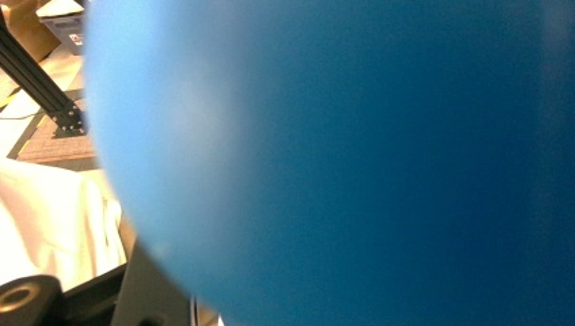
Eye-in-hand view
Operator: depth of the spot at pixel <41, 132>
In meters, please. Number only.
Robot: 1.427
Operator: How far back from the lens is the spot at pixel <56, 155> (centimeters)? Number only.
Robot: 130.6
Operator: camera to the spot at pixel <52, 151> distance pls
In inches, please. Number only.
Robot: 52.2
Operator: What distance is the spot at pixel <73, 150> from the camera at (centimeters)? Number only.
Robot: 131.2
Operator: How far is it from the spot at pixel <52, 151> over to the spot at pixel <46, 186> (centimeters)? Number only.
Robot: 125.1
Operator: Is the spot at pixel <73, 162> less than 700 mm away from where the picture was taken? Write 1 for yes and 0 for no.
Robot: 0
